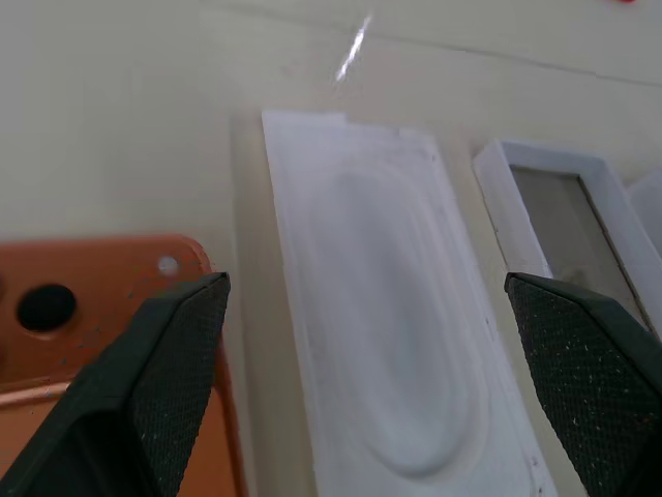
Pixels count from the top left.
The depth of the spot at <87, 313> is 0.12 m.
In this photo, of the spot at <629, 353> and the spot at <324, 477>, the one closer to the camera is the spot at <629, 353>.
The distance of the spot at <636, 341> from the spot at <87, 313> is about 0.13 m.
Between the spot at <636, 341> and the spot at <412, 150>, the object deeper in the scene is the spot at <412, 150>.
